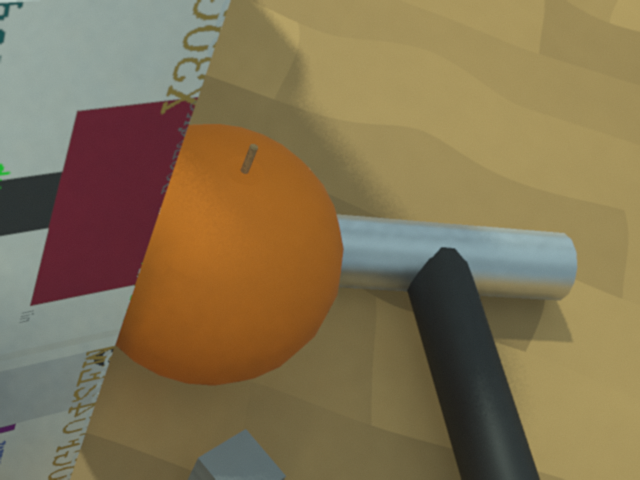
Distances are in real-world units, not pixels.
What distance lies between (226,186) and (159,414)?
82mm

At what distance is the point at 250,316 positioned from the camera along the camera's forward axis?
0.352 m

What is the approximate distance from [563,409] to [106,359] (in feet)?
0.653

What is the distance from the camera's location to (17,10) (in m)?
0.206

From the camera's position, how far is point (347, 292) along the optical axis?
448 millimetres

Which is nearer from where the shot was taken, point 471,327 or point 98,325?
point 98,325

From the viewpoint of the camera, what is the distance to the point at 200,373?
1.199 ft

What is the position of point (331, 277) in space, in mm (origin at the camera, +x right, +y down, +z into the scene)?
(4, 12, 371)

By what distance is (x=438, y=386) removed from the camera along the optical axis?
0.416 meters

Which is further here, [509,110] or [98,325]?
[509,110]

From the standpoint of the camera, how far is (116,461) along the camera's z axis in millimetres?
371

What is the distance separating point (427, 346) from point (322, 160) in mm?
103

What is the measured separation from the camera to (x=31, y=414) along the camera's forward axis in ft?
1.031

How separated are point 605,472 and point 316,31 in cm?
23.6

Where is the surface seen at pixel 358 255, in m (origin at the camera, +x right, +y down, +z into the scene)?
(0.014, 0.006, 0.430)

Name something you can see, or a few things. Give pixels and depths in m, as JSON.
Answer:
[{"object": "hammer", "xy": [459, 321], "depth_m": 0.422}]

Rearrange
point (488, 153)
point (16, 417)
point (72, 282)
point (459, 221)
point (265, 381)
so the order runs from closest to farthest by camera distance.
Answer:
1. point (72, 282)
2. point (16, 417)
3. point (265, 381)
4. point (459, 221)
5. point (488, 153)

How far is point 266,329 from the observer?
0.357 meters
